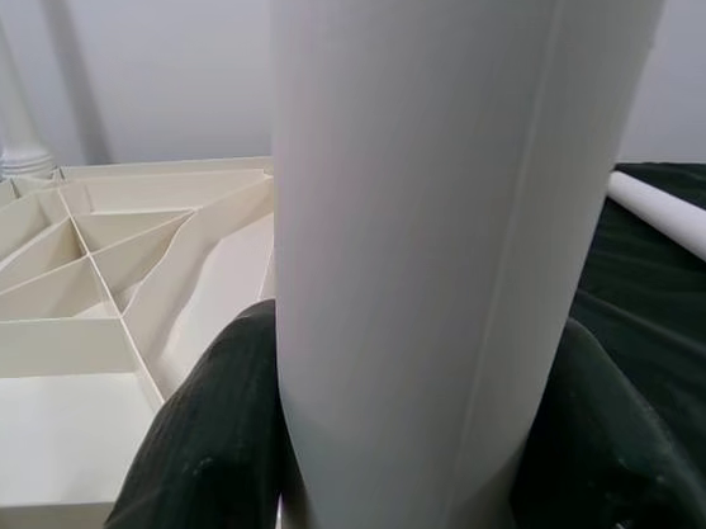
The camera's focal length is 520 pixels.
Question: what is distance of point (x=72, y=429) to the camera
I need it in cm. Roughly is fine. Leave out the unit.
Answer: 21

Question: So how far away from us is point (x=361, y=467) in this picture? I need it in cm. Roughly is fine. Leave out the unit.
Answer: 6

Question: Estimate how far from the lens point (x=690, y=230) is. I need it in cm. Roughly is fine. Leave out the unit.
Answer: 35

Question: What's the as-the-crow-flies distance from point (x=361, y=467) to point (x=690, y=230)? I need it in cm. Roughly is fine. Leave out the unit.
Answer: 37

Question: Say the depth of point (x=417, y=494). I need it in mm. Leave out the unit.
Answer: 60

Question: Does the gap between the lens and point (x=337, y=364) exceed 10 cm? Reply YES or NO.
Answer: NO

